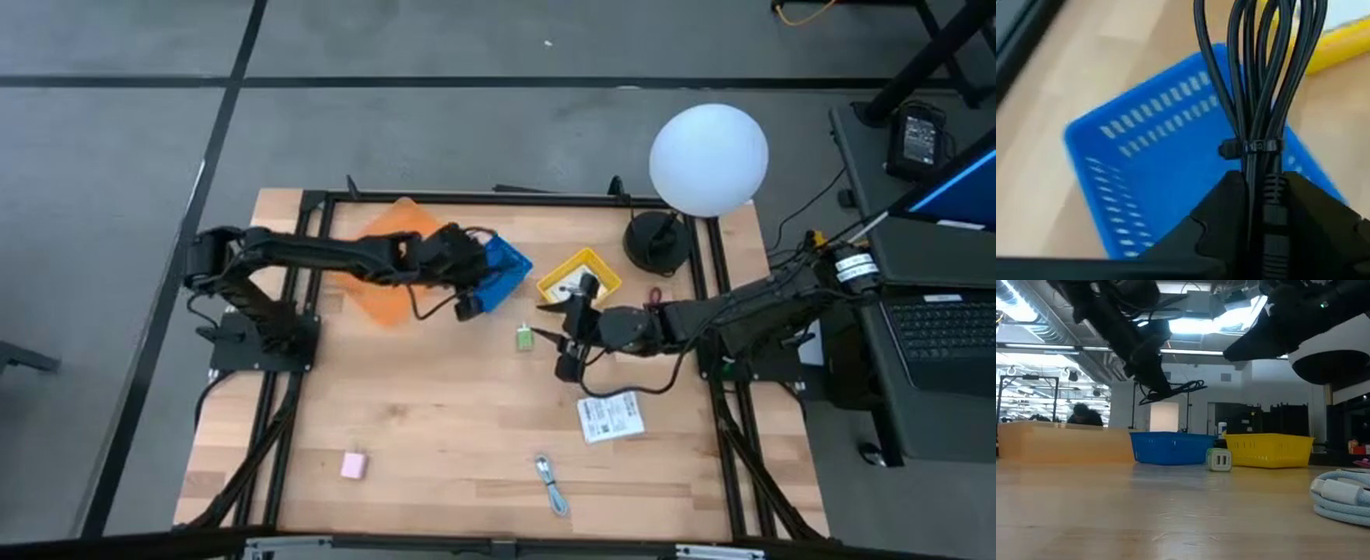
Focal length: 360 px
Q: Could you estimate how far the blue bin at <1183, 162> is from the camera (centimeters)?
A: 25.2 centimeters
Q: Camera distance of point <1348, 190> (centimeters)?
A: 22.1 centimeters
Q: What is the true 3D distance from point <1348, 190> to the blue bin at <1183, 162> (centimeters)?
A: 11.0 centimeters
Q: What is the depth value of point <1363, 162> (centimeters)?
A: 22.6 centimeters
Q: Is it point <1006, 87> or point <1142, 162> that's farther from the camera?
A: Point <1006, 87>
Q: Please tell me the depth of point <1358, 143> as seen from the camera. Use centimeters.
A: 23.1 centimeters
Q: If you stretched a string from point <1129, 139> straight to point <1358, 143>, how long would it be (centimeters)?
A: 15.3 centimeters
